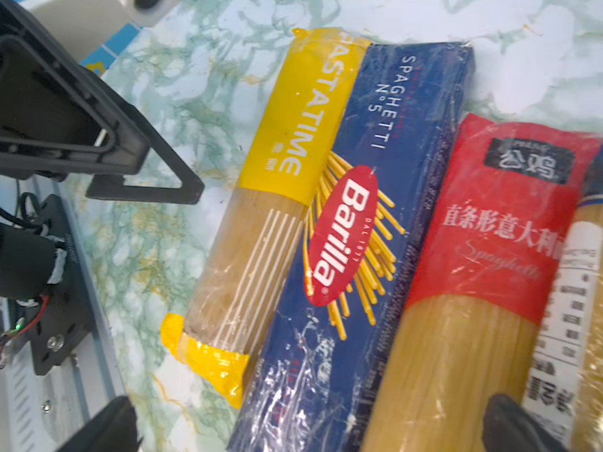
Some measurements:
The TCP must translate sideways to align with the red pack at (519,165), by 11.0 centimeters to the right.
Measured sideways from the fingers, the position of the Barilla box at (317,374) is 0.7 centimeters to the right.
Viewed through the wrist-mounted camera, the red pack is displaced vertically from the gripper's boresight by 1.8 centimeters up.
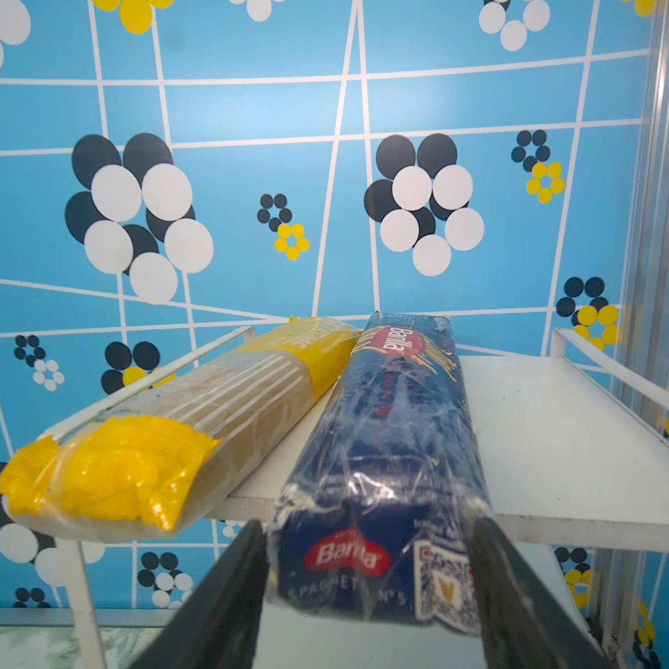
The TCP must translate sideways to align with the dark blue Barilla pack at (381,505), by 0.4 centimeters to the right.
Viewed through the wrist-mounted camera, the dark blue Barilla pack is displaced vertically from the gripper's boresight by 0.5 centimeters up.
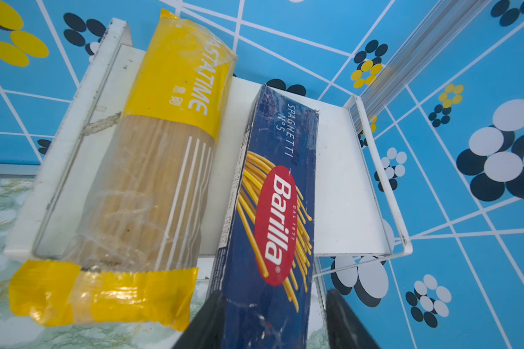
The TCP must translate sideways to align with the Barilla box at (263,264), by 0.6 centimeters to the left.
